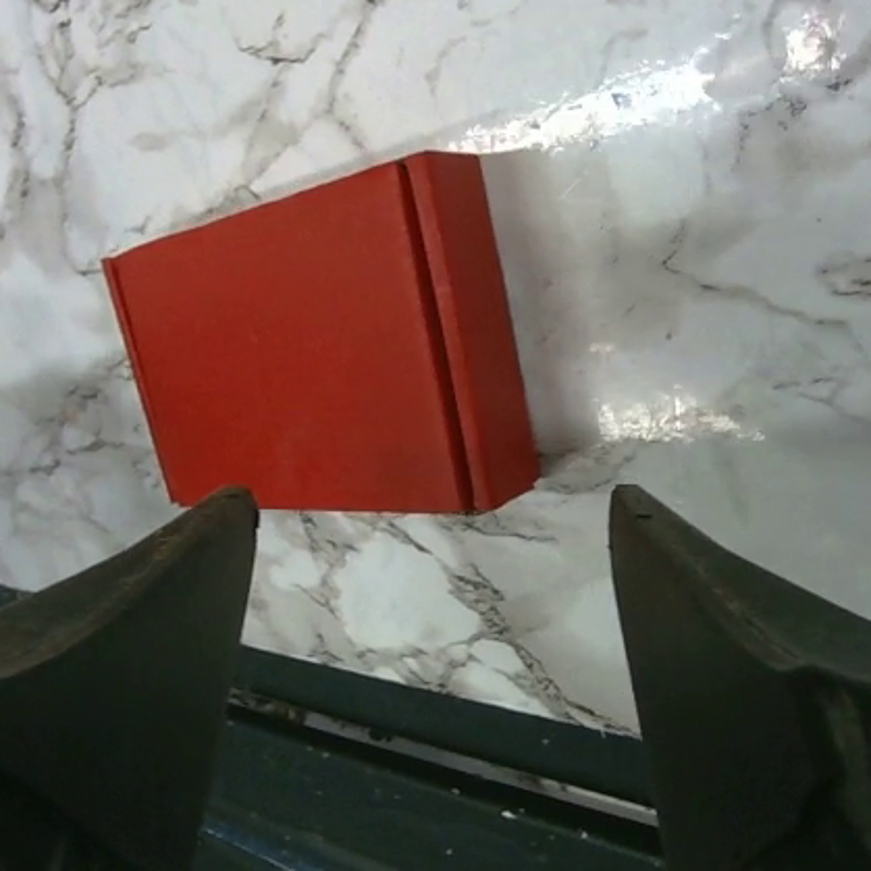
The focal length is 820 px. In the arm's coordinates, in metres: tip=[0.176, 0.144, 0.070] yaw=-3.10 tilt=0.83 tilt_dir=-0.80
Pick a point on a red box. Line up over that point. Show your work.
Red box: pixel (321, 346)
Spot straight below the gripper: (581, 421)
Offset right in the picture ≈ -0.057 m
Offset up in the picture ≈ 0.016 m
Picture right, in the arm's axes = (cos(yaw), sin(yaw)) = (cos(-3.10), sin(-3.10)) = (-0.999, -0.042)
Picture up, in the arm's axes = (-sin(yaw), cos(yaw)) = (0.042, -0.999)
Move = offset right * picture right + offset up * picture up = -0.057 * (-0.999, -0.042) + 0.016 * (0.042, -0.999) = (0.058, -0.014) m
Target = tip + move = (0.176, 0.144) + (0.058, -0.014) = (0.234, 0.130) m
Length of the move = sqrt(0.058^2 + (-0.014)^2) = 0.060 m
Lined up before moving (within 0.02 m)? 0.060 >= 0.02, so no
